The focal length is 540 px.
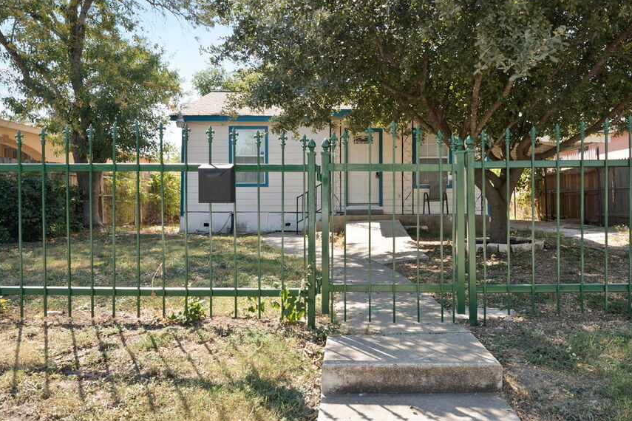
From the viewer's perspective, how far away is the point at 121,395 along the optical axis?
3615mm

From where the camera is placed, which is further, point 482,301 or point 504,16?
point 482,301

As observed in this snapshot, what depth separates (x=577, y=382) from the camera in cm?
350

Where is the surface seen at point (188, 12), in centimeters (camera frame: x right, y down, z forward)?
(-312, -496, 1361)

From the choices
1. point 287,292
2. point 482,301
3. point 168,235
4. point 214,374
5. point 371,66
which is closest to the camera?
point 214,374

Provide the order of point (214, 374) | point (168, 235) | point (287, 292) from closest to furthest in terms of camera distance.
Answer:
point (214, 374)
point (287, 292)
point (168, 235)

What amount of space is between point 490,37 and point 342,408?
381 cm

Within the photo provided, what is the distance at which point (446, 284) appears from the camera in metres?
4.61

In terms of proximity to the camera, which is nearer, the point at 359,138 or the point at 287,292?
the point at 287,292

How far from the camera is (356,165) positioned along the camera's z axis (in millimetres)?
4457

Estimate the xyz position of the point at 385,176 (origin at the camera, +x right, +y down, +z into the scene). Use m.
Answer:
(2.06, -1.00, 15.38)

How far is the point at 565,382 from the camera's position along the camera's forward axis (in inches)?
138

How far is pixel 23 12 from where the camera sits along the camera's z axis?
12.6 m

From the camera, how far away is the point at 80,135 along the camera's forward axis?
12.8 metres

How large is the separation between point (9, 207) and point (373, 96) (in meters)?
8.06

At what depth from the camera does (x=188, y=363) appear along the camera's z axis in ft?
13.3

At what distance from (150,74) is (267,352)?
10932 millimetres

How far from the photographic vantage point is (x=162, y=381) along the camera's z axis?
3795 millimetres

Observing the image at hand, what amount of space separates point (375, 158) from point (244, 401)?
456 inches

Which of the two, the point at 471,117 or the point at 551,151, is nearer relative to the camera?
the point at 471,117

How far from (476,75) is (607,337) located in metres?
3.74

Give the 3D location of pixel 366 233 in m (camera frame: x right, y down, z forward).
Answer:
(1.11, 0.49, 11.36)

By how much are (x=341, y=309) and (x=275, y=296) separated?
729 mm
